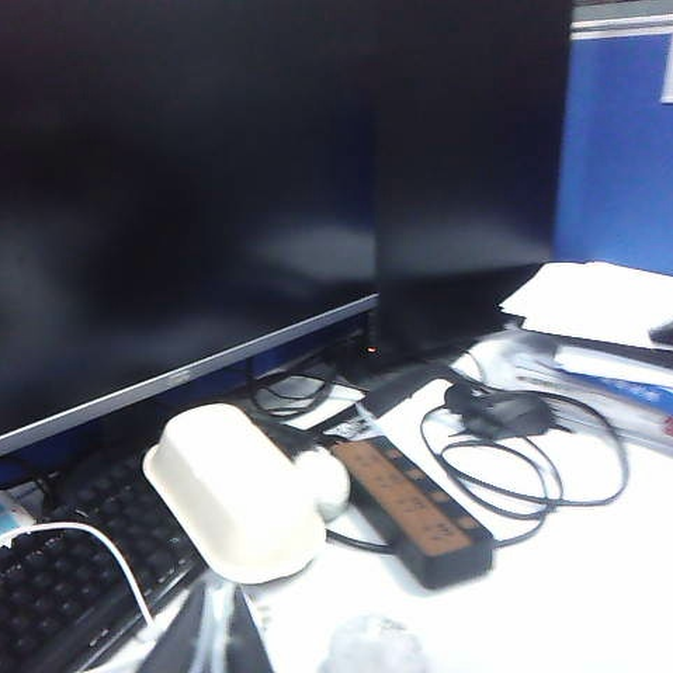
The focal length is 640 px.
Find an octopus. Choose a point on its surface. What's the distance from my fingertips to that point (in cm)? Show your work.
Where the fingertips would meet: pixel (217, 593), depth: about 9.5 cm
Octopus: pixel (375, 648), depth: about 41.0 cm
Ahead = object depth - fingertip depth = 41.0 - 9.5 = 31.5 cm
Right of the fingertips: about 7.0 cm
Down from the fingertips: about 16.1 cm
Total distance = sqrt(ahead^2 + right^2 + down^2) = sqrt(31.5^2 + 7.0^2 + 16.1^2) = 36.1 cm
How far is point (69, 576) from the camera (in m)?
0.504
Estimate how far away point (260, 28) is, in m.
0.576
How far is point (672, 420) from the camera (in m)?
0.710
